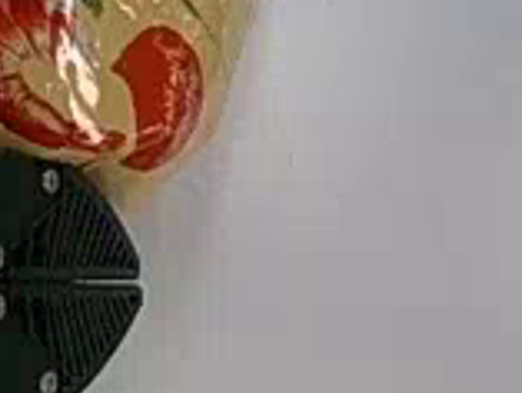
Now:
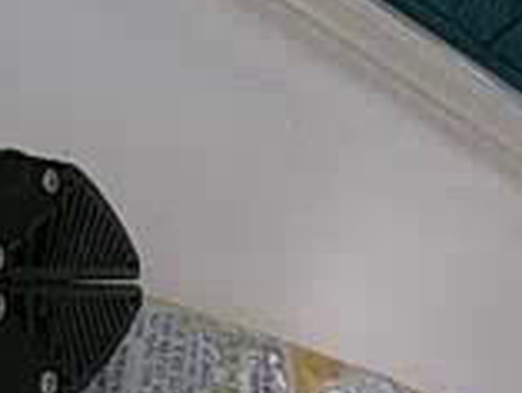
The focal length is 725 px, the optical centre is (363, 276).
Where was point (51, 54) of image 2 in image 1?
out of view
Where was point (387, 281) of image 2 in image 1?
out of view
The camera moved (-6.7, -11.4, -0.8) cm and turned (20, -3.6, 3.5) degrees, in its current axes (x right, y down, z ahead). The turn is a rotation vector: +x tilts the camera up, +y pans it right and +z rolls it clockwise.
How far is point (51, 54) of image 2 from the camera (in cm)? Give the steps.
Match in image 1: out of view, so can't triangulate
Depth ~ 31.1 cm
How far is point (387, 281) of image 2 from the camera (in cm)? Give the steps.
Match in image 1: out of view, so can't triangulate
Depth ~ 39.2 cm
